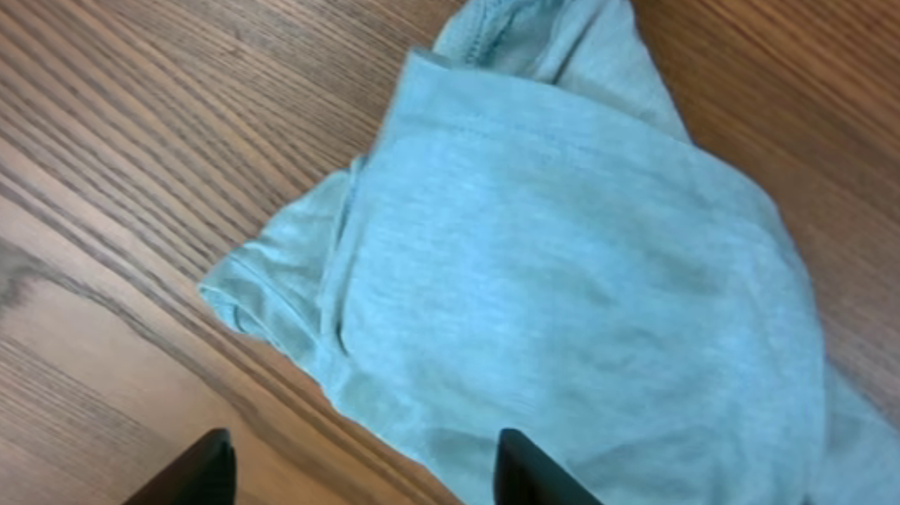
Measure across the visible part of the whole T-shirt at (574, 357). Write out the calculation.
True span ≈ 16.3 cm
Endpoints: (415, 459), (781, 226)
Apparent span = √((781 − 415)² + (459 − 226)²) = 434 px
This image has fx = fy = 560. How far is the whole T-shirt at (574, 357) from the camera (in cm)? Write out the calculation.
Distance from the camera = focal length × true span ÷ apparent span = 560 × 16.3 ÷ 434 = 21.0 cm
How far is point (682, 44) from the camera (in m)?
0.20
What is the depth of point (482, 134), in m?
0.19
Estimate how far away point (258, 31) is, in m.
0.21
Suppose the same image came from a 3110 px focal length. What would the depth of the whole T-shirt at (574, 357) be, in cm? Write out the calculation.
Distance from the camera = focal length × true span ÷ apparent span = 3110 × 16.3 ÷ 434 = 116.8 cm
